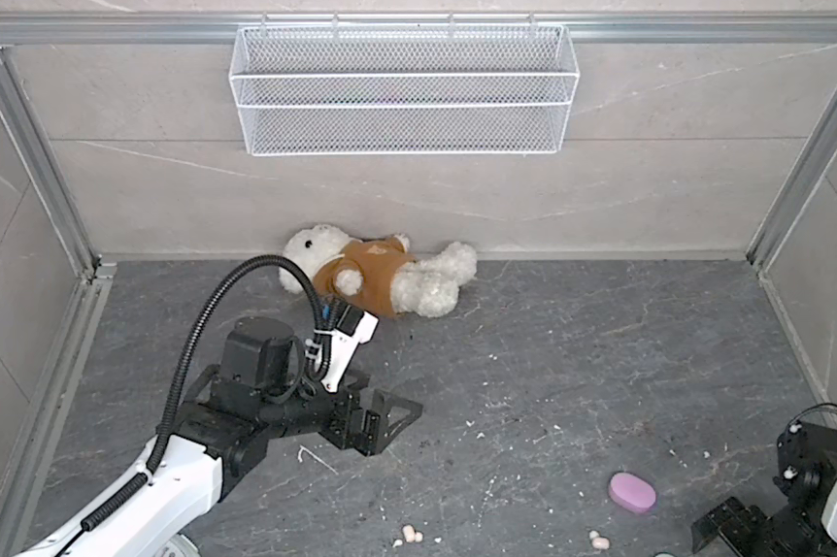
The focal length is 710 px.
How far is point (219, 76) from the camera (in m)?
0.87
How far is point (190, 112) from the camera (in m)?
1.05
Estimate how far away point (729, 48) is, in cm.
98.0
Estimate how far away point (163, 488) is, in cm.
54.1
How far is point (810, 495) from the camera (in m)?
0.65
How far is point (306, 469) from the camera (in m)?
0.98
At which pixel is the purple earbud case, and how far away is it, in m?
(628, 490), 0.934 m
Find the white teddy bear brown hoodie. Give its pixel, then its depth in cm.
(381, 275), 108.3 cm
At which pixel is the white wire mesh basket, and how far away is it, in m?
(308, 99), 1.025 m
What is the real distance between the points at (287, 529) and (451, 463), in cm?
23.9
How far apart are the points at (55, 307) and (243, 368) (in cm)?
71.1
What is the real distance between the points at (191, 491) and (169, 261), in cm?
74.8
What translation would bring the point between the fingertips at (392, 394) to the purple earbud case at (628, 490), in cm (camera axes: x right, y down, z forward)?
31.2, 14.0, 12.0
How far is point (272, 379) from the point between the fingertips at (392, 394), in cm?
18.9
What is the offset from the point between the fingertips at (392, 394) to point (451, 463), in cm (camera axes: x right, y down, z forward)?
8.2, 11.4, 16.9
